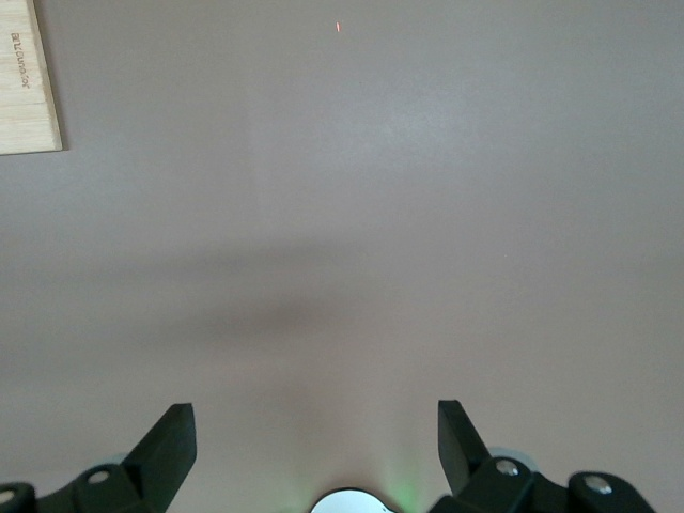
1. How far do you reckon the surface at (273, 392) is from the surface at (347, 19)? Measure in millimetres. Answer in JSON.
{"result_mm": 574}
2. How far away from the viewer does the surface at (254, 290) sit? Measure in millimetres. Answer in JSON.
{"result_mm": 643}
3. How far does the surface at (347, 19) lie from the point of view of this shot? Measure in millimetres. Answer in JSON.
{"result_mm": 565}
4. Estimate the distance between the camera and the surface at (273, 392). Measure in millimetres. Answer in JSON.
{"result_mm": 678}
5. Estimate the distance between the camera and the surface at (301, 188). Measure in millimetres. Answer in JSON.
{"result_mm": 612}
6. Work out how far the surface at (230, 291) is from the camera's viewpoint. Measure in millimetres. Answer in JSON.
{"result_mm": 643}
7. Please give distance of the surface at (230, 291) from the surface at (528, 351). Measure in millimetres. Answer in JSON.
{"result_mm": 485}
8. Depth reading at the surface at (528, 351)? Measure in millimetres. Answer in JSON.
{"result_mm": 664}
